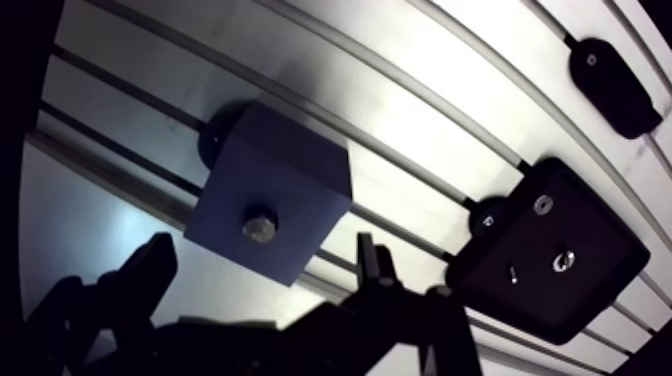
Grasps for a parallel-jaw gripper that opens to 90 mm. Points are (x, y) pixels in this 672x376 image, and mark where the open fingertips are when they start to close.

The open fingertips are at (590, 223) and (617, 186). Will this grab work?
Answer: Yes

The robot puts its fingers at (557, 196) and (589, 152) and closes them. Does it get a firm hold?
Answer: No

